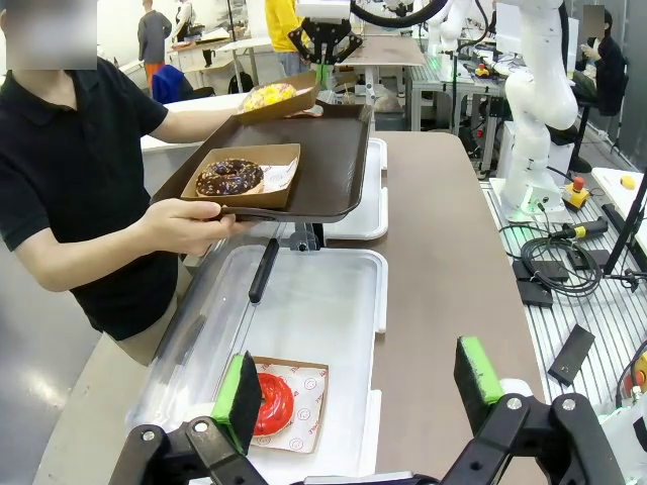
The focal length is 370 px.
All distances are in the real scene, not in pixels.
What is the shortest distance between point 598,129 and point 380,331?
13.089 feet

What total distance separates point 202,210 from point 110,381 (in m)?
1.516

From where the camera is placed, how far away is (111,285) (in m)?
0.609

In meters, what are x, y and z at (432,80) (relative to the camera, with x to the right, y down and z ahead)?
(0.666, -1.014, 2.006)

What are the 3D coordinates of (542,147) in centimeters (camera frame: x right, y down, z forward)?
(60.1, -27.4, 85.3)

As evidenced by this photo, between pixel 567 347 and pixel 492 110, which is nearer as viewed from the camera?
pixel 567 347

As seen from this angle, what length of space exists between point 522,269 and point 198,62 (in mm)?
4146

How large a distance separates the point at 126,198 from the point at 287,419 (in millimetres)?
450

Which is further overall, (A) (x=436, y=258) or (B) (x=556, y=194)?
(B) (x=556, y=194)

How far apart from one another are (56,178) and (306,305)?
0.455 metres

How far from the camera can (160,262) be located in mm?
697

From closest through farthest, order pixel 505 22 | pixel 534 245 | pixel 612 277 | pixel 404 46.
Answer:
1. pixel 612 277
2. pixel 534 245
3. pixel 505 22
4. pixel 404 46

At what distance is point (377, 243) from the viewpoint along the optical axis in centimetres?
72.0

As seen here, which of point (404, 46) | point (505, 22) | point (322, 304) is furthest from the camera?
point (404, 46)

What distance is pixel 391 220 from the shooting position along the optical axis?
77.3 cm

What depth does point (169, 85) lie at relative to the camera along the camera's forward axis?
305.7 cm

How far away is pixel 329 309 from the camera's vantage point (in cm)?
59.6

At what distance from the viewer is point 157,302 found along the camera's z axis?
2.334ft

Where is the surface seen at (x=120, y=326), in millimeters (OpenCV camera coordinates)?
(-420, 166, 674)

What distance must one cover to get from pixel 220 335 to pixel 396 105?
2342mm

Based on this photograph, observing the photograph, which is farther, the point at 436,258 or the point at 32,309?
the point at 32,309

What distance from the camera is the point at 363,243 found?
2.375 ft

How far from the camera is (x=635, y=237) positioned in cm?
77.2
